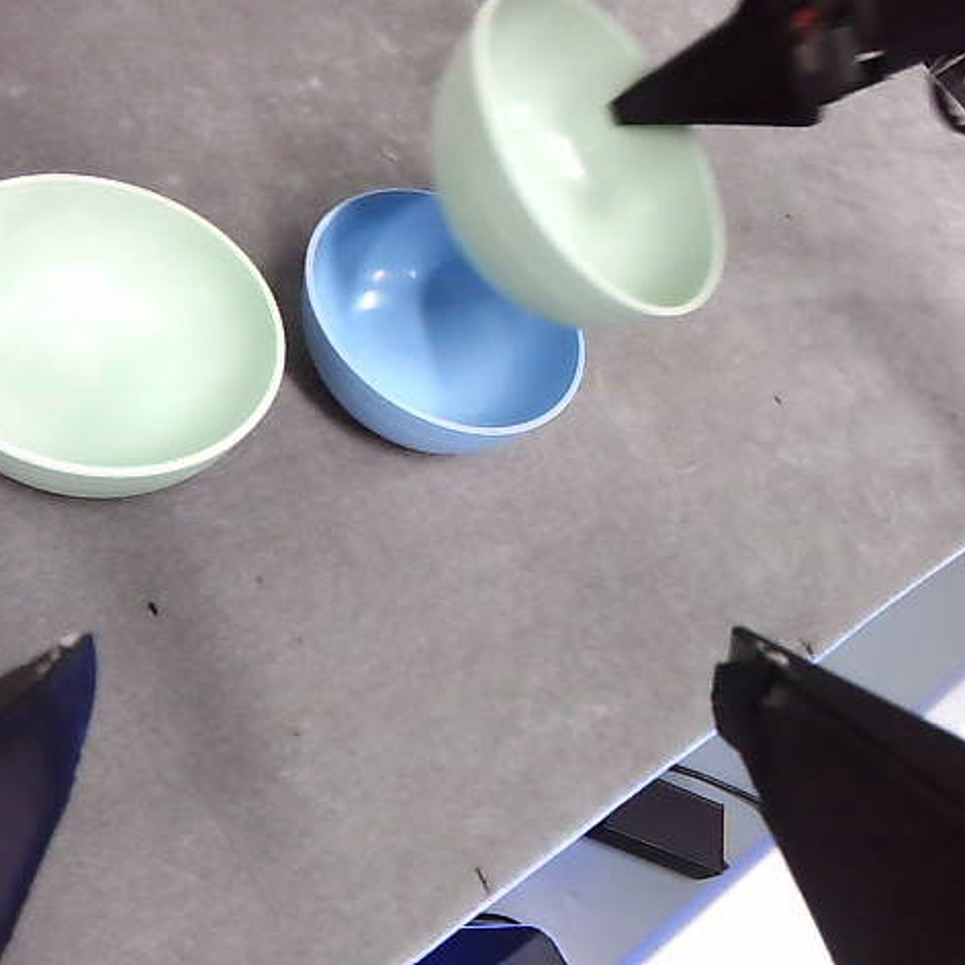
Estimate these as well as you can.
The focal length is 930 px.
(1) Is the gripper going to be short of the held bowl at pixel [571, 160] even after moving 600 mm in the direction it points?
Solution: no
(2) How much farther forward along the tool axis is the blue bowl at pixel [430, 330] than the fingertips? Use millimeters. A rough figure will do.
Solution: 352 mm
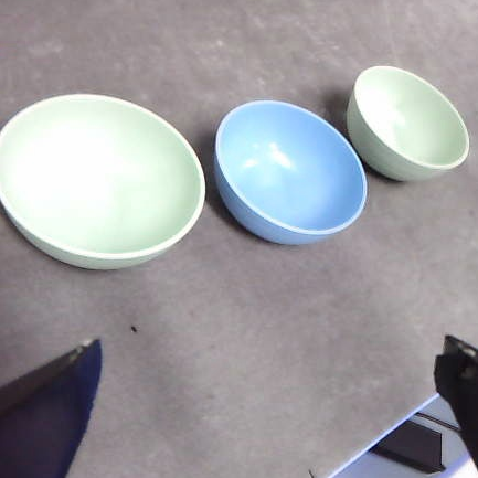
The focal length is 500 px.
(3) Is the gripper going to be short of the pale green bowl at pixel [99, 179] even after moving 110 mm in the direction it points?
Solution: yes
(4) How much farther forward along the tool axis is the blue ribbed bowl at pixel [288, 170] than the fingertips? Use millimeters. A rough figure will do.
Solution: 357 mm
